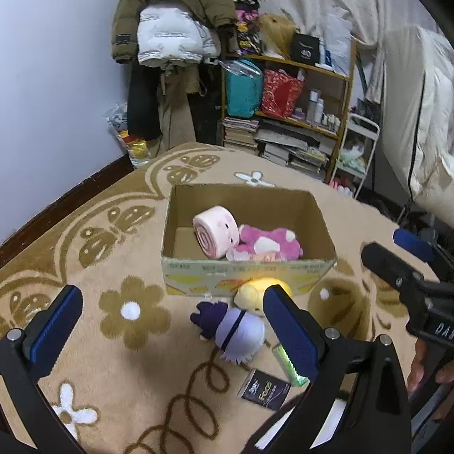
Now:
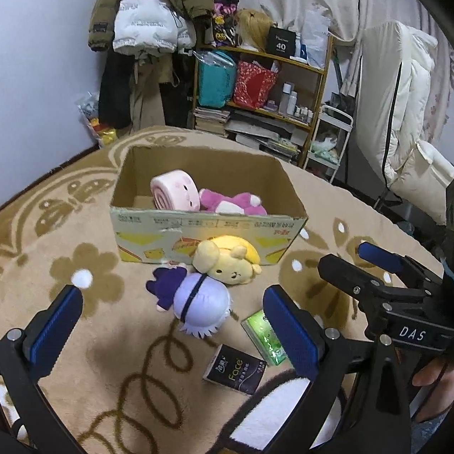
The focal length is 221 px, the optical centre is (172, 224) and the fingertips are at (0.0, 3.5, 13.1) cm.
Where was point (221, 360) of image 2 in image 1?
[254, 383]
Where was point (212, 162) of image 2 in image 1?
[250, 197]
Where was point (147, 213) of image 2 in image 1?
[196, 263]
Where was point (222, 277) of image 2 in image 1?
[259, 313]
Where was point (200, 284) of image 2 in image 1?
[241, 319]
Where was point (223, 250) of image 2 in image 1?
[261, 292]
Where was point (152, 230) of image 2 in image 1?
[199, 274]
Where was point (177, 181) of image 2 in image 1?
[219, 221]
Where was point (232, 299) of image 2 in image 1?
[266, 330]
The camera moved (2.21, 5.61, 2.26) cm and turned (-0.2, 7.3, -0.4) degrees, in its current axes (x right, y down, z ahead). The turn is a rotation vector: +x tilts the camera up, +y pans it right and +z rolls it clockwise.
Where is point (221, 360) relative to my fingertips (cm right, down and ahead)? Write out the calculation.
Match in image 1: (254, 383)
Lens distortion: too large to triangulate
Depth by eye ~ 21.0 cm
Right of the camera ~ 5.5 cm
Down from the camera ~ 15.4 cm
From the fingertips = (right, down, depth) - fingertips = (5.5, 15.4, 21.0) - (0.0, 3.5, 13.1) = (5.5, 11.9, 7.9) cm
Is that point where the fingertips would close? no
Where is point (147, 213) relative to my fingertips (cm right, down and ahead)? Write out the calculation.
Match in image 1: (196, 263)
Lens distortion: small
Corrected for the turn = (196, 263) rotated by (0.2, -7.3, 0.4) degrees = (167, 262)
Disparity in y = 262 - 213 = 49 px
Pixels from centre = 262 - 224 = 38 px
Depth = (focal length * move down - pixels from centre * move ahead) / disparity = (221 * 5.61 - 38 * 2.26) / 49 = (1239.81 - 85.88) / 49 = 1153.93 / 49 = 23.5 cm
Right of the camera = (x - centre x) * depth / focal length = (147 - 172) * 23.5 / 221 = -2.7 cm
Down from the camera = (y - centre y) * depth / focal length = (213 - 224) * 23.5 / 221 = -1.2 cm
From the fingertips = (right, down, depth) - fingertips = (-2.7, -1.2, 23.5) - (0.0, 3.5, 13.1) = (-2.7, -4.7, 10.4) cm
Is that point where the fingertips would close? no
